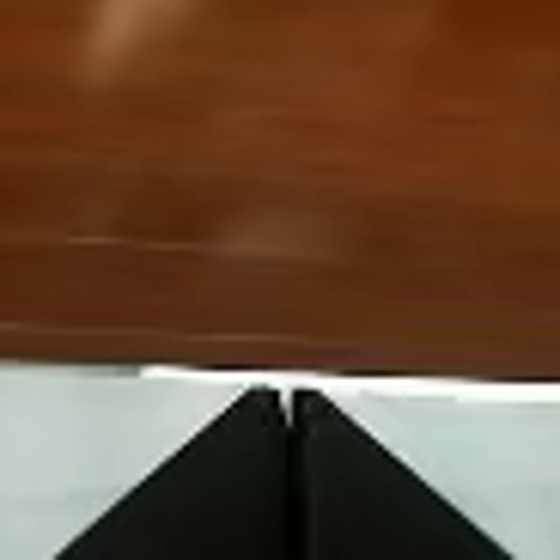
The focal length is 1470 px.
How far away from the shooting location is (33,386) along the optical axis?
63.3cm

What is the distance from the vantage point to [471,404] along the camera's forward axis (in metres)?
0.718

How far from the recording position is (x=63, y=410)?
24.73 inches

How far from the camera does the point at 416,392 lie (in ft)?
2.325

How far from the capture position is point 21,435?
614mm

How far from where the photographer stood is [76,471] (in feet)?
2.015
